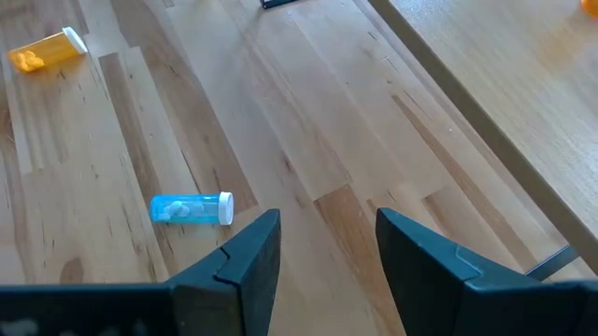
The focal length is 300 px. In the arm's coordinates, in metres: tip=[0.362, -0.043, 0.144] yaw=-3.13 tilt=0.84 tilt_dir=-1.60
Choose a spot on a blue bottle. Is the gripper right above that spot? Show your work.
Blue bottle: pixel (185, 209)
Where the gripper would land: (310, 278)
Gap right in the image ≈ -0.102 m
Gap up in the image ≈ 0.049 m
Image right, in the arm's axes = (cos(yaw), sin(yaw)) = (cos(-3.13), sin(-3.13)) = (-1.000, -0.012)
Image up, in the arm's axes = (-sin(yaw), cos(yaw)) = (0.012, -1.000)
Move = gap right * image right + gap up * image up = -0.102 * (-1.000, -0.012) + 0.049 * (0.012, -1.000) = (0.103, -0.048) m
Target = tip + move = (0.362, -0.043) + (0.103, -0.048) = (0.465, -0.091) m
Length of the move = sqrt(0.103^2 + (-0.048)^2) = 0.114 m
Lined up (within 0.02 m)? 0.114 >= 0.02, so no
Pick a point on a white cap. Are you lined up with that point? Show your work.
White cap: pixel (225, 200)
Where the gripper would land: (310, 278)
Gap right in the image ≈ -0.069 m
Gap up in the image ≈ 0.056 m
Image right, in the arm's axes = (cos(yaw), sin(yaw)) = (cos(-3.13), sin(-3.13)) = (-1.000, -0.012)
Image up, in the arm's axes = (-sin(yaw), cos(yaw)) = (0.012, -1.000)
Move = gap right * image right + gap up * image up = -0.069 * (-1.000, -0.012) + 0.056 * (0.012, -1.000) = (0.070, -0.055) m
Target = tip + move = (0.362, -0.043) + (0.070, -0.055) = (0.432, -0.098) m
Length of the move = sqrt(0.070^2 + (-0.055)^2) = 0.089 m
Lined up (within 0.02 m)? 0.089 >= 0.02, so no
